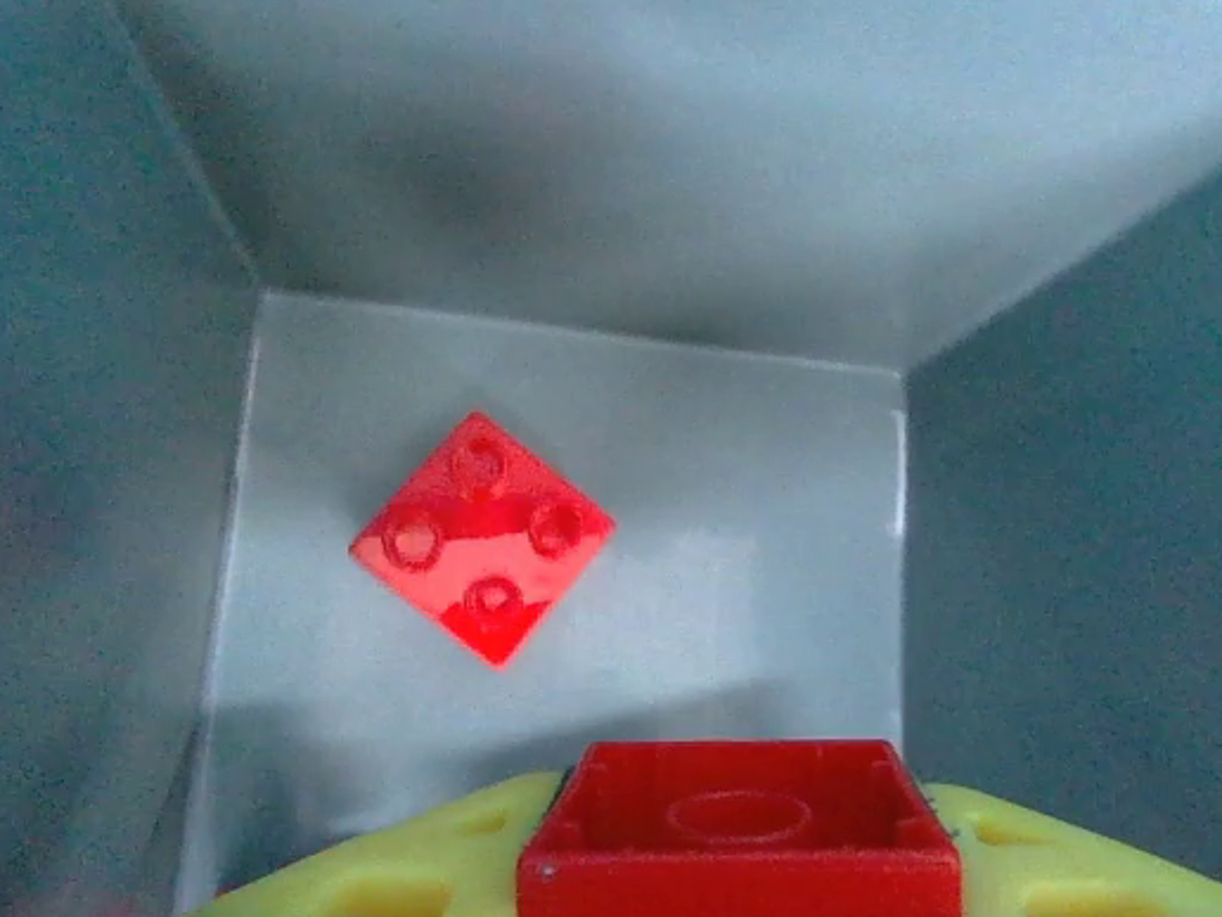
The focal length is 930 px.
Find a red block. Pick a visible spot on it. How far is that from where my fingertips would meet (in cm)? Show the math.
Where the fingertips would meet: at (744, 832), depth ≈ 9.3 cm
Red block: at (735, 903), depth ≈ 5.9 cm
Ahead = object depth - fingertip depth = 5.9 - 9.3 = -3.4 cm
Right of the fingertips ≈ -0.1 cm
Down from the fingertips ≈ -0.8 cm
Total distance = √(ahead² + right² + down²) = √((-3.4)² + (-0.1)² + (-0.8)²) = 3.5 cm
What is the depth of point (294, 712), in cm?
15.7
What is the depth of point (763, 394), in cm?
19.0
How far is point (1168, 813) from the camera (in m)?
0.117
